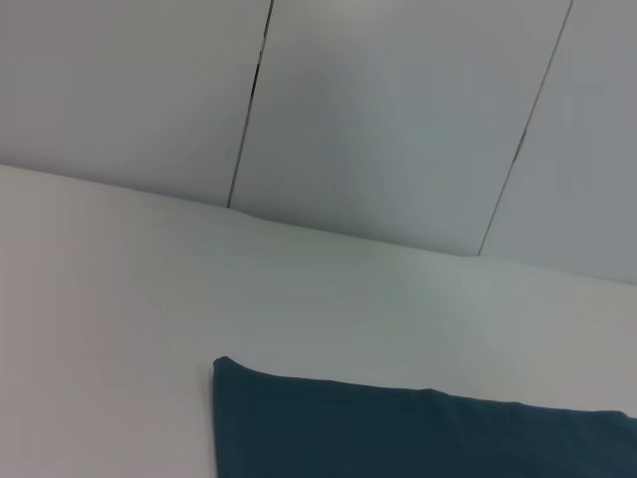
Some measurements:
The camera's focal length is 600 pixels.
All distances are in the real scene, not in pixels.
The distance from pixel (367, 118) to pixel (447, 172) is 15 cm.
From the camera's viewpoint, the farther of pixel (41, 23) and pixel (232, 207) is pixel (232, 207).
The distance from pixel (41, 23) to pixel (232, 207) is 32 cm.
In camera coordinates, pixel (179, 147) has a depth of 81 cm.
